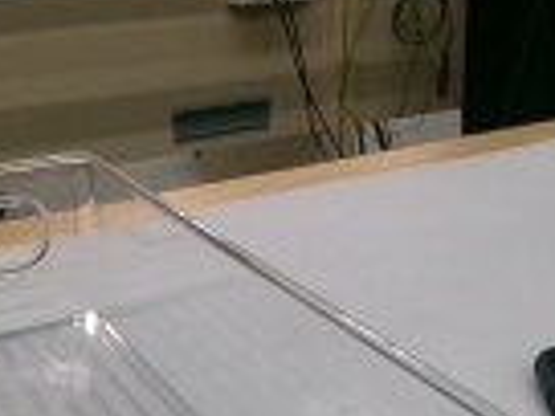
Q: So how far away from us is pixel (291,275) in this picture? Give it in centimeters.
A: It's 42.9cm away.
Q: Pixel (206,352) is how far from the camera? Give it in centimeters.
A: Approximately 28.9cm.
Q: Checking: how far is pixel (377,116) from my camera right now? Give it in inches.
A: The depth is 76.5in.
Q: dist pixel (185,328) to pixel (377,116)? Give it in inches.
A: The distance is about 66.1in.
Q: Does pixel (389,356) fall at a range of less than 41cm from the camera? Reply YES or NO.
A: YES
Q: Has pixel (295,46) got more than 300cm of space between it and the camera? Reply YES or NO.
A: NO
